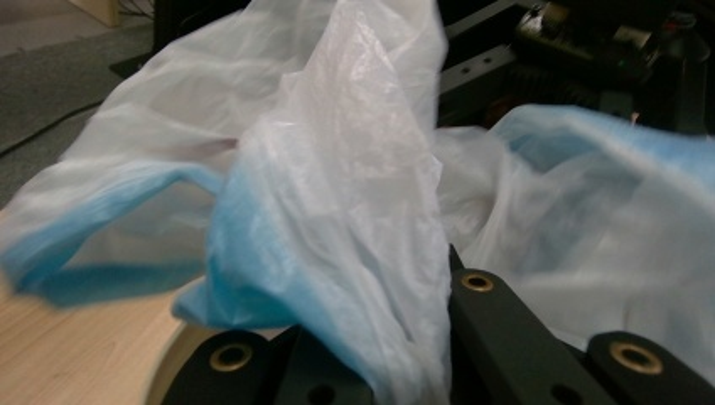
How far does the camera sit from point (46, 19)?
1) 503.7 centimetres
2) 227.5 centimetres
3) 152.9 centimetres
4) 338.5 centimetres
3)
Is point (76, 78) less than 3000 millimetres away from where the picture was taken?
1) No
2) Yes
2)
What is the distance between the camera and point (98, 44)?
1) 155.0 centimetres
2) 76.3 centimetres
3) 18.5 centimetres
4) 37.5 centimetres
1)
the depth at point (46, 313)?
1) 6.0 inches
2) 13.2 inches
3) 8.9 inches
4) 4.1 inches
2)
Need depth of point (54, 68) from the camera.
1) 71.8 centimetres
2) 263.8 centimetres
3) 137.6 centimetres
3)
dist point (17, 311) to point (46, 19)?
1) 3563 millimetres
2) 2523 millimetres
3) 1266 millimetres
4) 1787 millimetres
4)
